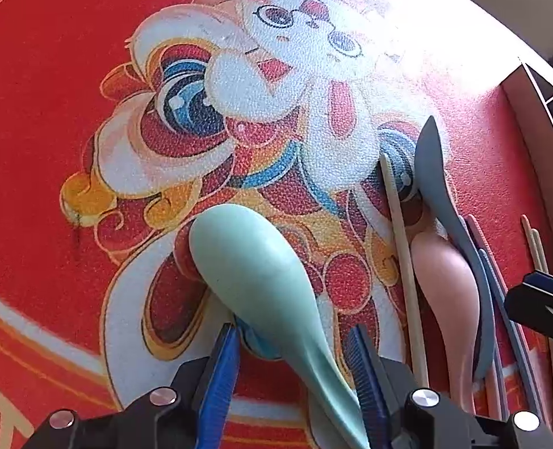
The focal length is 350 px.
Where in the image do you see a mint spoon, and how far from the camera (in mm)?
(250, 256), 123 mm

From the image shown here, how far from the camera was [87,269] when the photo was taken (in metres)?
0.120

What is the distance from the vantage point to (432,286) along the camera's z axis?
0.152 metres

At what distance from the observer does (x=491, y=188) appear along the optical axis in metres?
0.218

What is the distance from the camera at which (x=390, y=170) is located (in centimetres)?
18.2

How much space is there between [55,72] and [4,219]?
0.277ft

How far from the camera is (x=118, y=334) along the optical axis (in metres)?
0.115

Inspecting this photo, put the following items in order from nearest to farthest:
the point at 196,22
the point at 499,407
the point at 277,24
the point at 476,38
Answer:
1. the point at 499,407
2. the point at 196,22
3. the point at 277,24
4. the point at 476,38

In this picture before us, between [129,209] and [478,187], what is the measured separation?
21.5cm

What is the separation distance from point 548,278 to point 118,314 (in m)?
0.210

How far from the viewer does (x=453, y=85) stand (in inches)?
10.04

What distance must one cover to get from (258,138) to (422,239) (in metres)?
0.098

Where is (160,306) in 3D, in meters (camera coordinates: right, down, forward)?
(-0.044, 0.030, 0.124)

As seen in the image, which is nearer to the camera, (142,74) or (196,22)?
(142,74)

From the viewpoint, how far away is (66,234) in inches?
4.79

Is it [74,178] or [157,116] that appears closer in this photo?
[74,178]

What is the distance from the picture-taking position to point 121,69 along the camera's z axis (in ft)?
0.519

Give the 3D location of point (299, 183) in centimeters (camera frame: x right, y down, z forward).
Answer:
(1.1, -1.9, 16.4)
